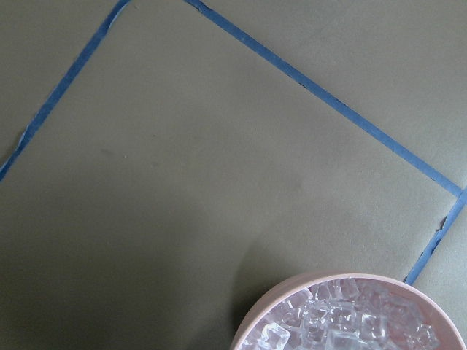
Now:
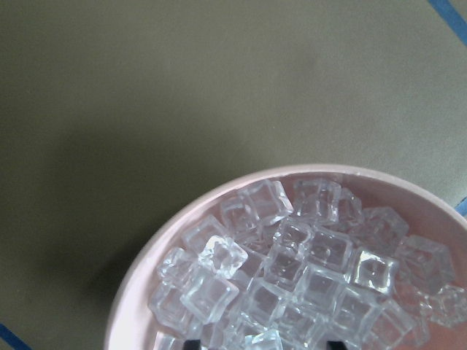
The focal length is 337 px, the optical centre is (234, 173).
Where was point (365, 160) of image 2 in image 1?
[350, 241]
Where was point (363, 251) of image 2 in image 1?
[363, 314]
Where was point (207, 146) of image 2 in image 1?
[240, 254]
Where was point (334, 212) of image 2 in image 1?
[339, 291]
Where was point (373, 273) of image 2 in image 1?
[372, 328]
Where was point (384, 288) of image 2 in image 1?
[382, 335]
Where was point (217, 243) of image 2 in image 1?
[268, 329]
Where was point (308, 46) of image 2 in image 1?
[295, 174]
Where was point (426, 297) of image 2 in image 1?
[410, 336]
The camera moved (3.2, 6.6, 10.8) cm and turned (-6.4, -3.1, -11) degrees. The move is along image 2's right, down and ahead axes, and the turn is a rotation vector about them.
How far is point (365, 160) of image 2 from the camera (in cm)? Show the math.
Same point in image 1: (350, 241)
Lens distortion: small
Without the rotation = (350, 241) rotated by (6.4, 3.1, 11) degrees = (357, 226)
Shift in y = 226 - 160 = 66 px
Pixels from centre = 226 - 173 = 53 px
Depth = (focal length * move down - pixels from centre * move ahead) / shift = (337 * 6.6 - 53 * 10.8) / 66 = (2224.2 - 572.4) / 66 = 1651.8 / 66 = 25.0 cm
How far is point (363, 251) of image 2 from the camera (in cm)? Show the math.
Same point in image 1: (363, 314)
Lens distortion: small
Without the rotation = (363, 314) rotated by (6.4, 3.1, 11) degrees = (353, 297)
Shift in y = 297 - 251 = 46 px
Pixels from centre = 297 - 173 = 124 px
Depth = (focal length * move down - pixels from centre * move ahead) / shift = (337 * 6.6 - 124 * 10.8) / 46 = (2224.2 - 1339.2) / 46 = 885 / 46 = 19.2 cm
